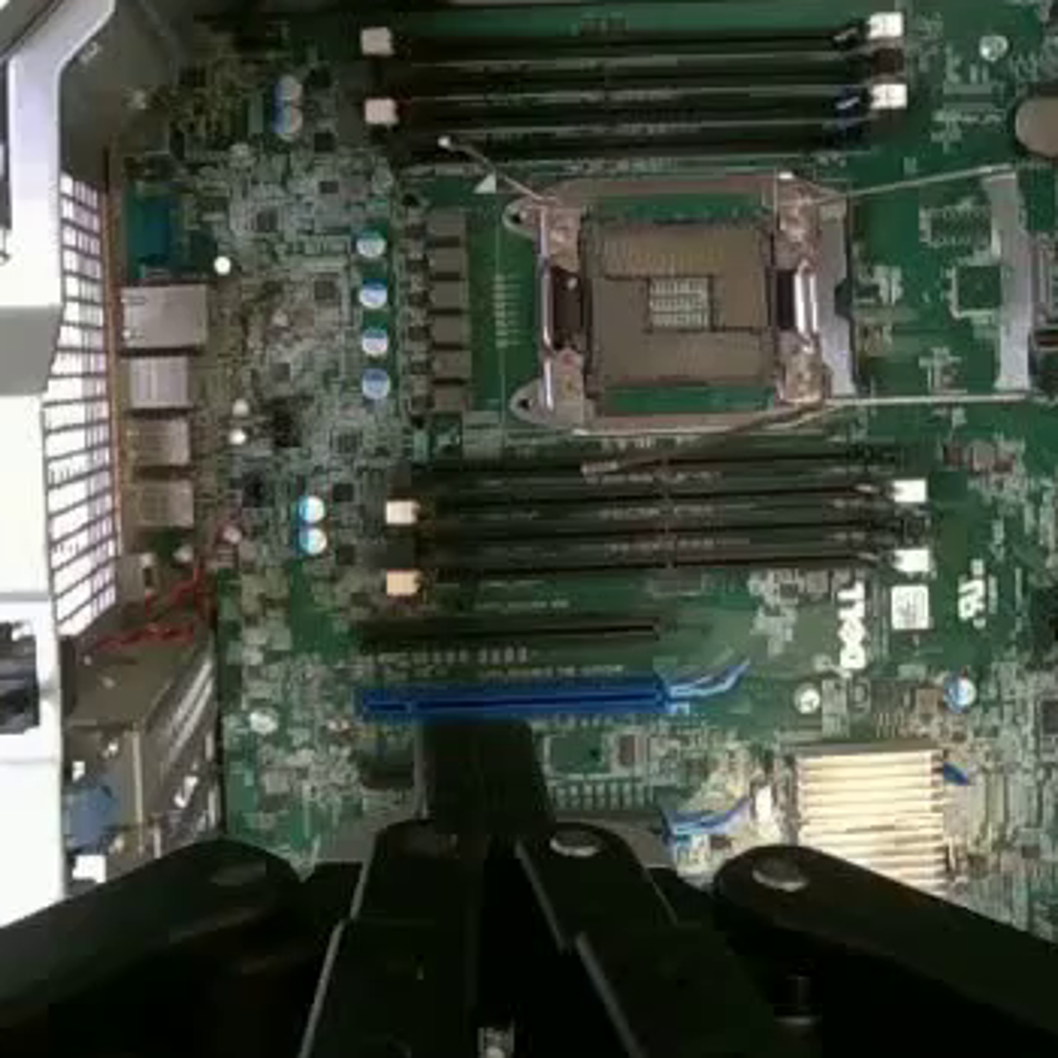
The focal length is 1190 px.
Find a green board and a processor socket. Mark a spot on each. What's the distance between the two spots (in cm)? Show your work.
Green board: pixel (1035, 479), depth ≈ 35.6 cm
Processor socket: pixel (693, 315), depth ≈ 35.5 cm
Gap across the image ≈ 11.5 cm
Depth gap = 35.6 − 35.5 = 0.1 cm
Straight-line distance = √(gap across the image² + depth gap²) = √(11.5² + 0.1²) = 11.5 cm
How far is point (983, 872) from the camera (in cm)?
35.8
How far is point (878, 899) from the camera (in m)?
0.098
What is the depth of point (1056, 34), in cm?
35.4
